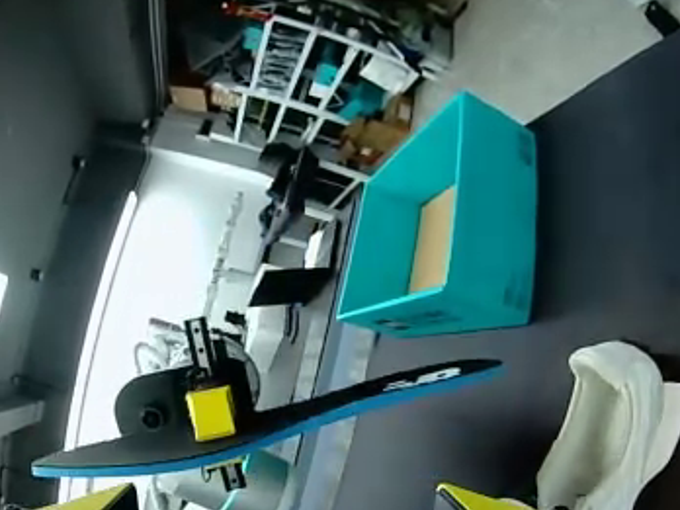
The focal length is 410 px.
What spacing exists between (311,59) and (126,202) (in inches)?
110.25

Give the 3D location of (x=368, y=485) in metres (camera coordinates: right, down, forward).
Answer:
(0.066, 0.444, 0.712)

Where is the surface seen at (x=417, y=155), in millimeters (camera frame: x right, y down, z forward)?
(139, -181, 715)

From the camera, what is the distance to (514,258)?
1.610 feet

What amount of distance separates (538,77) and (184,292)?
4149 mm

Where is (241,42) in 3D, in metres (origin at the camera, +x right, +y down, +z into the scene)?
(-0.777, -1.909, 3.195)

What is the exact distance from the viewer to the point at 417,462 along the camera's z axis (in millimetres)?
594

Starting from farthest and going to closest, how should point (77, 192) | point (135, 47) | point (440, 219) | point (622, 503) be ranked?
point (77, 192) > point (135, 47) > point (440, 219) > point (622, 503)

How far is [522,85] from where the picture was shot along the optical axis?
1969 mm

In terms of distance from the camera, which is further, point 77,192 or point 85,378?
point 77,192

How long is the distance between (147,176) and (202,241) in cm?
116.6

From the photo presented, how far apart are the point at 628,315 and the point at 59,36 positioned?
4.446 meters

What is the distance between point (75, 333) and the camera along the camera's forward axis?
159.72 inches

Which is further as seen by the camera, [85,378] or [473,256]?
[85,378]

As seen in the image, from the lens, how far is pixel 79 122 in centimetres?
403.2

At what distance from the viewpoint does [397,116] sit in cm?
349.8

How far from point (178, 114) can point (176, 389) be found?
547.6 cm

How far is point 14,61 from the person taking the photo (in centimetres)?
235.5

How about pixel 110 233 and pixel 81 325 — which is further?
pixel 110 233

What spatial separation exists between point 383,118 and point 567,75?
2.182 meters

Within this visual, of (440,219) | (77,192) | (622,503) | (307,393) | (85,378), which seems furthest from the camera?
(77,192)

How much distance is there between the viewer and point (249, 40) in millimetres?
3179

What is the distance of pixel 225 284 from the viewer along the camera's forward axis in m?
4.275
